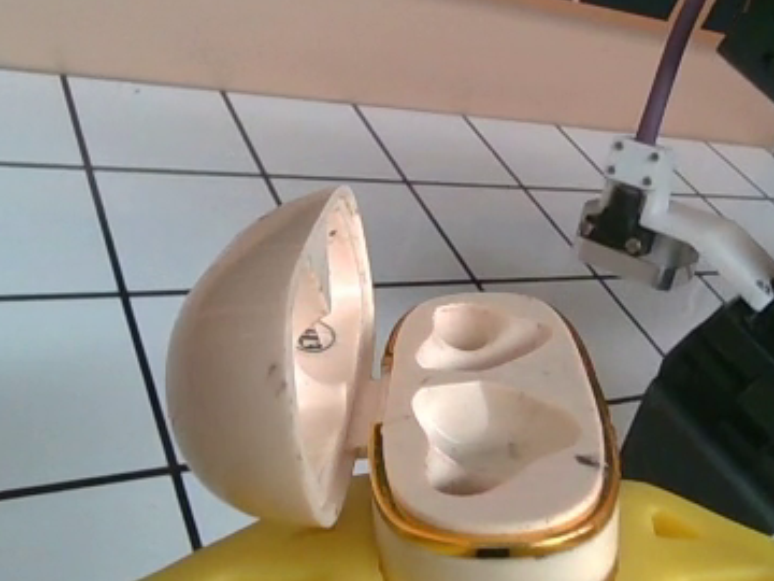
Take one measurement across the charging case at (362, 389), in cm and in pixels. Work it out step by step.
True size: about 4.0 cm
Edges: (194, 291), (601, 528)
Size in pixels = sqrt((601 - 194)^2 + (528 - 291)^2) = 471 px
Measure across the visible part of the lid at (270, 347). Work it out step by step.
True size: about 3.0 cm
Edges: (270, 214), (270, 517)
Size in pixels = 517 - 214 = 303 px
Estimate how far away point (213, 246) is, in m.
0.44
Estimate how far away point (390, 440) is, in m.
0.08
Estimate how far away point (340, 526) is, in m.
0.08
